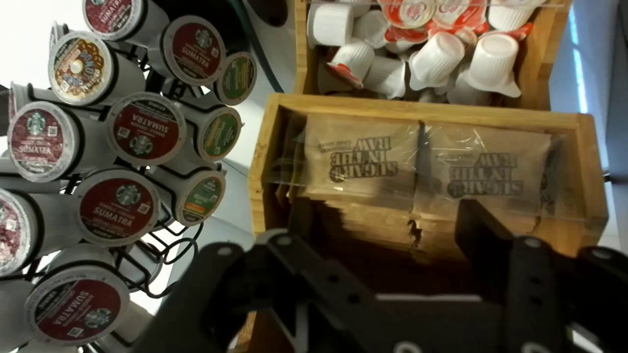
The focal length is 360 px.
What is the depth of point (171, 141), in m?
0.25
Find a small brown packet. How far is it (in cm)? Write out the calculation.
Pixel: (360, 152)
Endpoints: (304, 156), (414, 166)
Size in the image = √((414 - 304)² + (166 - 156)²) = 110 px
Physical size ≈ 5.9 cm
Depth = focal length · physical size / size in the image = 360 · 5.9 / 110 = 19.3 cm
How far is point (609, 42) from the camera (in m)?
0.29
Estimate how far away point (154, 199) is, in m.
0.23
